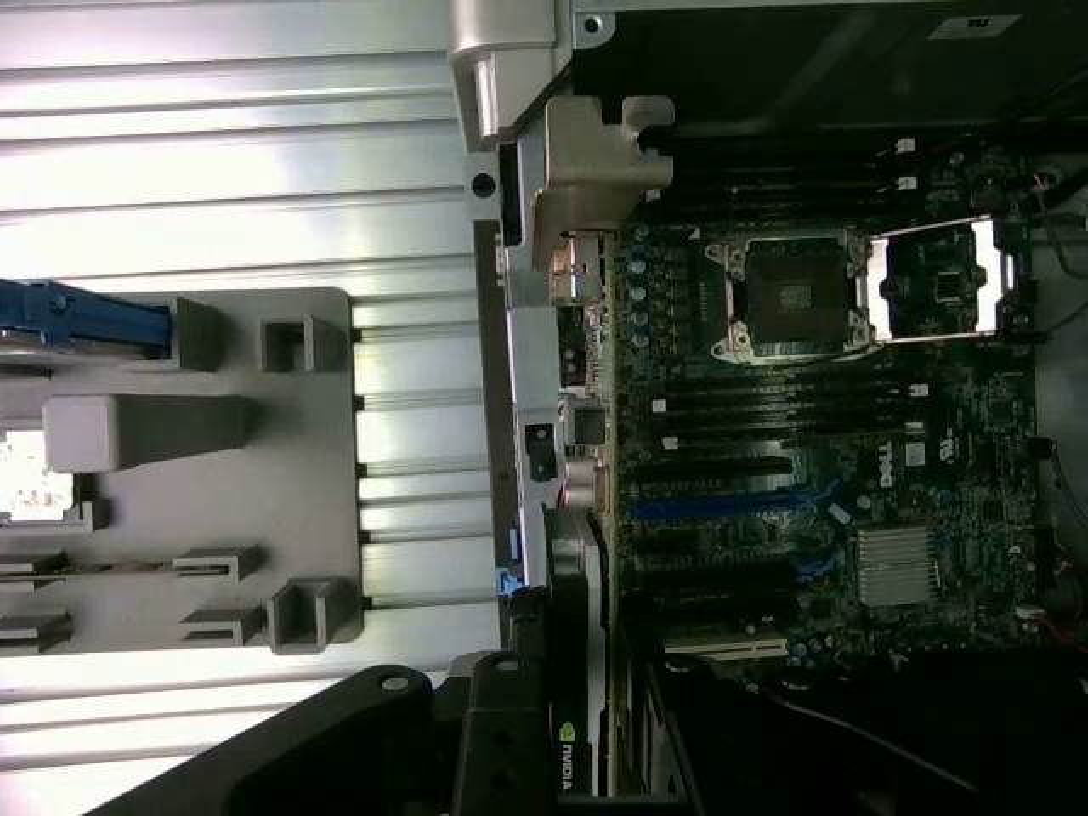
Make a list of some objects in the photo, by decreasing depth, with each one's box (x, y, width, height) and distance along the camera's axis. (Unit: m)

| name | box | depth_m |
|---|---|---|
| white chip part | [1015, 604, 31, 16] | 0.393 |
| gray plastic tray | [0, 289, 362, 365] | 0.391 |
| white chip part | [904, 442, 22, 26] | 0.390 |
| green computer motherboard | [600, 170, 437, 512] | 0.386 |
| silver heatsink | [857, 525, 80, 82] | 0.385 |
| blue computer part | [0, 280, 172, 74] | 0.264 |

